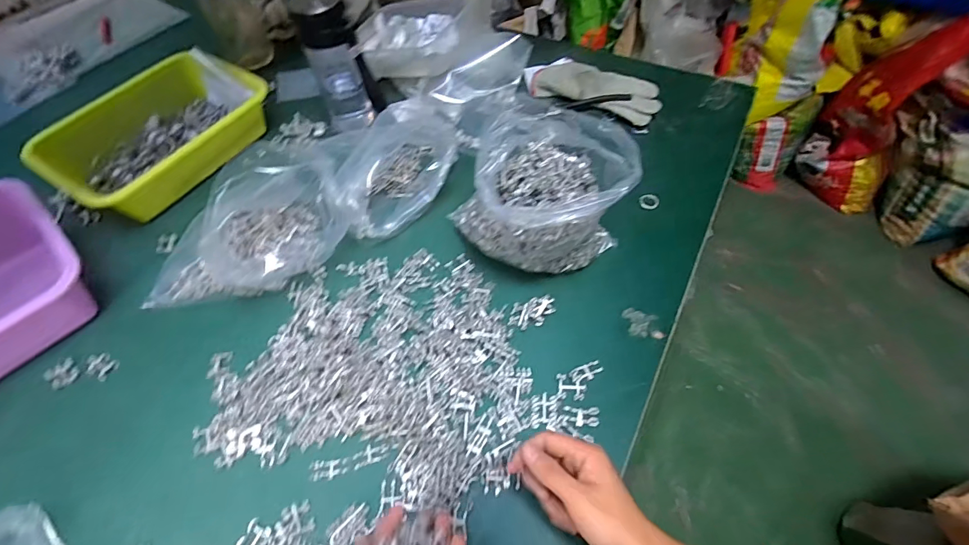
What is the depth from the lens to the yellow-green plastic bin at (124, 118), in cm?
60.0
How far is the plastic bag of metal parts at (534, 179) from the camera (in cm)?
46.4
